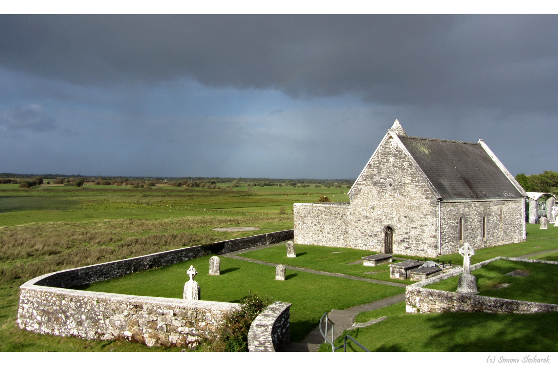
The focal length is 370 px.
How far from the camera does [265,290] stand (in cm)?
1723

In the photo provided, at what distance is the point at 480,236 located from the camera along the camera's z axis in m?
26.3

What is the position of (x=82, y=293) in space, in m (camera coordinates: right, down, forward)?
(-6.39, 3.59, 12.06)

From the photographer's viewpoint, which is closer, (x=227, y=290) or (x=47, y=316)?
(x=47, y=316)

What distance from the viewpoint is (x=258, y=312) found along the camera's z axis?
10.0m

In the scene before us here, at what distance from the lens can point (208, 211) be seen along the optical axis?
70.2 meters

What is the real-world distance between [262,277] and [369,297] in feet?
21.2

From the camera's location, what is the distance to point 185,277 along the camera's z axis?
20.4m

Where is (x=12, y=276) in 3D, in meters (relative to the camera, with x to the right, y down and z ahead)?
(-15.84, 5.57, 22.03)

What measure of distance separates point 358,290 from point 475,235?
1378cm

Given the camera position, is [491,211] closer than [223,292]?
No

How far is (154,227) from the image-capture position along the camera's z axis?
48219 mm

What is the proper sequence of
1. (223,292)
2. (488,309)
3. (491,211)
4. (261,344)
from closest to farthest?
(261,344) < (488,309) < (223,292) < (491,211)

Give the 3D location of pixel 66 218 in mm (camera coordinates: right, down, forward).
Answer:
(-32008, 5322, 55719)

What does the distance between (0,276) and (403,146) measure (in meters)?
26.7

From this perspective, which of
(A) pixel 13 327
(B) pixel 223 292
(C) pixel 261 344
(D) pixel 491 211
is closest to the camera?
(C) pixel 261 344

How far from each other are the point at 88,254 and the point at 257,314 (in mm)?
23139

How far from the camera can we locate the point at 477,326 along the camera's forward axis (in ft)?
31.2

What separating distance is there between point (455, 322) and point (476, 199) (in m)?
18.5

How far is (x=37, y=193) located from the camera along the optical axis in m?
56.7

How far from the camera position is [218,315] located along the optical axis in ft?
32.9

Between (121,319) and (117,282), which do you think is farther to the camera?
(117,282)

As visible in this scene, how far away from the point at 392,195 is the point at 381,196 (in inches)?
34.7
